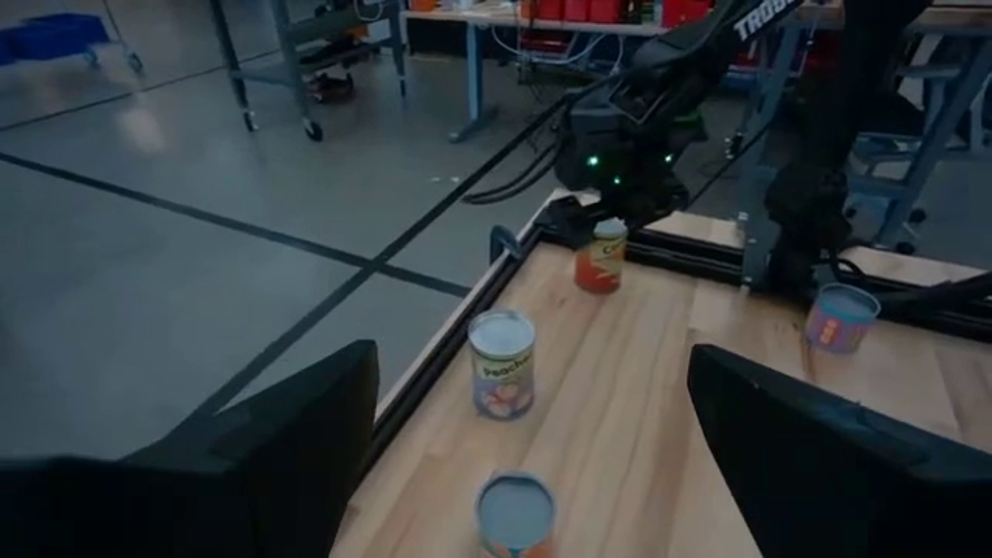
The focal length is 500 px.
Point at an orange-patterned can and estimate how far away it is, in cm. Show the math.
Position in the image: (515, 506)
Edge pixels: (478, 514), (554, 514)
Apparent size = 554 - 478 = 76 px
Actual size ~ 6.0 cm
Distance from the camera = focal length * actual size / apparent size = 500 * 6.0 / 76 = 39.5 cm
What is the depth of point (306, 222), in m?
2.653
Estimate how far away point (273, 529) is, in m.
0.065
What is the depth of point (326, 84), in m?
4.229
